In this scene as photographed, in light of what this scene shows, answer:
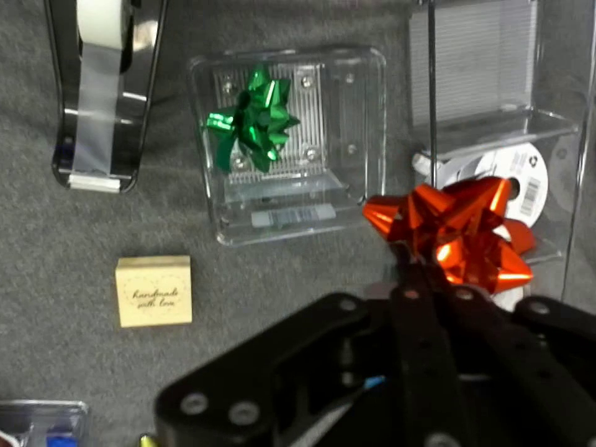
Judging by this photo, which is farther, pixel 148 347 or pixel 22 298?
pixel 148 347

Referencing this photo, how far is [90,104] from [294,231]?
0.437ft

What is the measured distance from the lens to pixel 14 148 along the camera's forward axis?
0.313 meters

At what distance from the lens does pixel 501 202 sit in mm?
162

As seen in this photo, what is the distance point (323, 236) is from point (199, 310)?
0.119 metres

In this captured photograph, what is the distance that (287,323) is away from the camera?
4.40 inches

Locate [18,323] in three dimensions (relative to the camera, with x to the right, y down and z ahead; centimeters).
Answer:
(-21.1, 7.6, 36.2)

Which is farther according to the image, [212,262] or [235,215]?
[212,262]

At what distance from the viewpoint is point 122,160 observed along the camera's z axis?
27.2 cm

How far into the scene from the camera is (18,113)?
305 millimetres

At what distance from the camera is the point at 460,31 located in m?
0.331

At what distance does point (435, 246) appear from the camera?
154 mm

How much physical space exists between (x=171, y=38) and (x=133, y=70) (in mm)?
52

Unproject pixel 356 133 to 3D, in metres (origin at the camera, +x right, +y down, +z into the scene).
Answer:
(0.045, -0.069, 0.346)

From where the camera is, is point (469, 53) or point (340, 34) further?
point (469, 53)

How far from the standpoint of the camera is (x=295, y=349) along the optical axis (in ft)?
0.330

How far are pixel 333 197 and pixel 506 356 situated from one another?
0.218 meters

